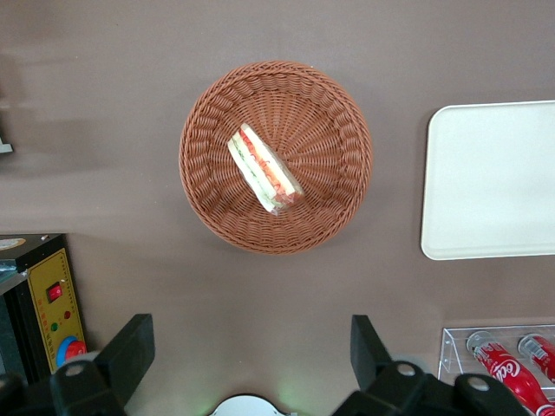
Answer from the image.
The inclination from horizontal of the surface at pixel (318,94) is 63 deg.
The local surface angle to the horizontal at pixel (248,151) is 43 deg.
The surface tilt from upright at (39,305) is 1 deg.
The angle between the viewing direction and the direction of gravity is 15 deg.
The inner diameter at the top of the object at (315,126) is 0.27 metres.
